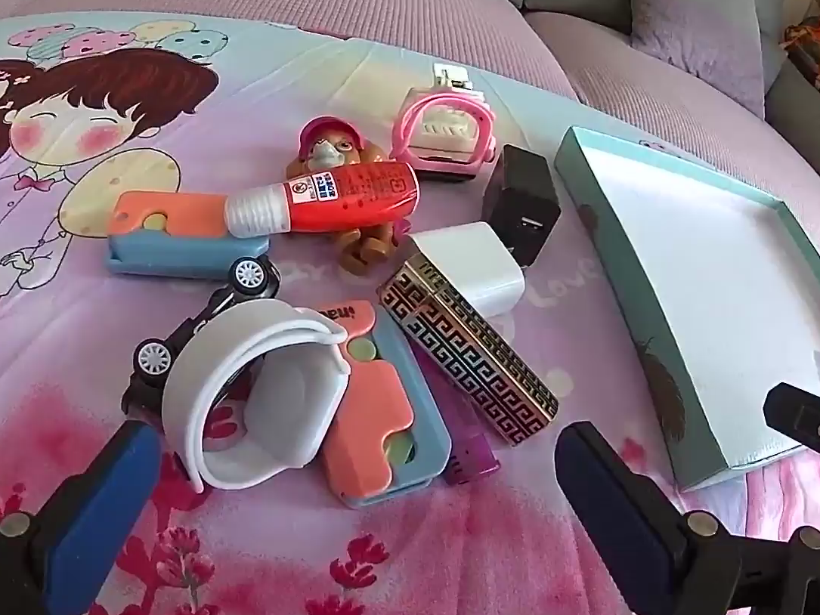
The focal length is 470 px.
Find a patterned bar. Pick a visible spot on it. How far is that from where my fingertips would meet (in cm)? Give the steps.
Where the fingertips would meet: pixel (355, 413), depth ≈ 13.1 cm
Patterned bar: pixel (435, 316), depth ≈ 16.2 cm
Forward = object depth − fingertip depth = 16.2 − 13.1 = 3.1 cm
Right of the fingertips ≈ 2.8 cm
Down from the fingertips ≈ -2.7 cm
Distance = √(forward² + right² + down²) = √(3.1² + 2.8² + (-2.7)²) = 5.0 cm
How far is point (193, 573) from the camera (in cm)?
11.4
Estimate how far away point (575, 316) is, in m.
0.209
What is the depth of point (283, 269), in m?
0.197
